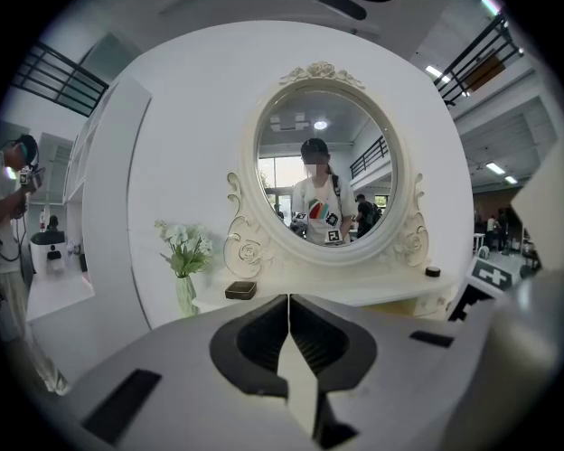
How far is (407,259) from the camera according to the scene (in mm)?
328

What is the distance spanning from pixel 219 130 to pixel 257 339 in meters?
0.528

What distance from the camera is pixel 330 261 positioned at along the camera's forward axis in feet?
1.137

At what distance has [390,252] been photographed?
0.339 m

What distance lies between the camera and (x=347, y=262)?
343mm

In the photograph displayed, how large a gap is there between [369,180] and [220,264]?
0.528m

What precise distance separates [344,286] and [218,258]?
37.0cm

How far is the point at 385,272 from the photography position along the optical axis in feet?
1.123

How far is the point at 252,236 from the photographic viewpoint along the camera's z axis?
373mm

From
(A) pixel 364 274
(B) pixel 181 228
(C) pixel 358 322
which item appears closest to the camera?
(C) pixel 358 322

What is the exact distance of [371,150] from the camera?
1.210ft

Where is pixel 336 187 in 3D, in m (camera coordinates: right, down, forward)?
(0.162, -0.113, 0.378)

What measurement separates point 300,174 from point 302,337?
382mm

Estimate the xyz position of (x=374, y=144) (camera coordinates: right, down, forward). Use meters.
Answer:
(0.313, -0.278, 0.367)

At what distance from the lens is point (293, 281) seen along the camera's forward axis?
374 mm

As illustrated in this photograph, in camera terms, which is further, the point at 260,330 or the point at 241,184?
the point at 241,184

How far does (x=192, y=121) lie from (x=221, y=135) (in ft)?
0.609

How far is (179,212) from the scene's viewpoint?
40.1 centimetres

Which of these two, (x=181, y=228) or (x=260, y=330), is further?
(x=181, y=228)

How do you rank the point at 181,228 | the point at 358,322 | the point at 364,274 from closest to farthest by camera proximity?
1. the point at 358,322
2. the point at 181,228
3. the point at 364,274

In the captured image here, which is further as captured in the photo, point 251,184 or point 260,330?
point 251,184

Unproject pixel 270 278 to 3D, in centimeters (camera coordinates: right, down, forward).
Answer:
(-3.3, 15.4, 37.8)

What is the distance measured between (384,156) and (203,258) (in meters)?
0.647
